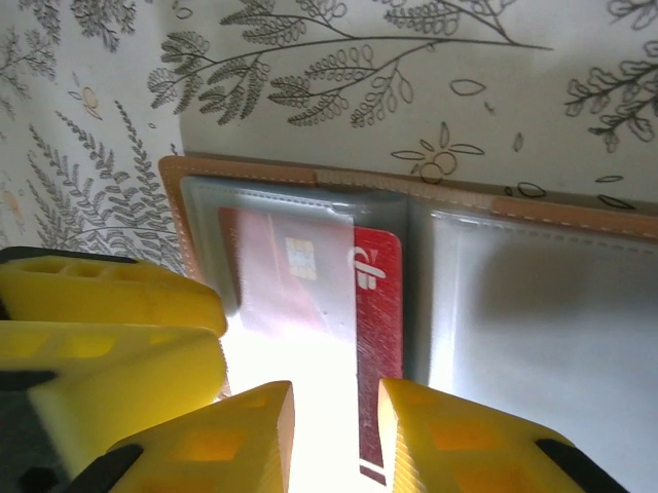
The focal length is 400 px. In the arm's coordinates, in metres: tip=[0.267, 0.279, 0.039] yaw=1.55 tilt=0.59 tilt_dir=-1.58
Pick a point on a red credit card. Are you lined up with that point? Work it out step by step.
Red credit card: pixel (377, 249)
Where the gripper would land: (367, 362)
Offset right in the picture ≈ 0.002 m
Offset up in the picture ≈ 0.034 m
Picture right, in the arm's axes = (cos(yaw), sin(yaw)) = (cos(1.55), sin(1.55)) = (0.021, 1.000)
Picture up, in the arm's axes = (-sin(yaw), cos(yaw)) = (-1.000, 0.021)
Move = offset right × picture right + offset up × picture up = 0.002 × (0.021, 1.000) + 0.034 × (-1.000, 0.021) = (-0.034, 0.003) m
New position = tip + move = (0.267, 0.279) + (-0.034, 0.003) = (0.233, 0.282) m
Length of the move = √((-0.034)² + 0.003²) = 0.034 m
Lined up (within 0.02 m)? 0.034 ≥ 0.02, so no
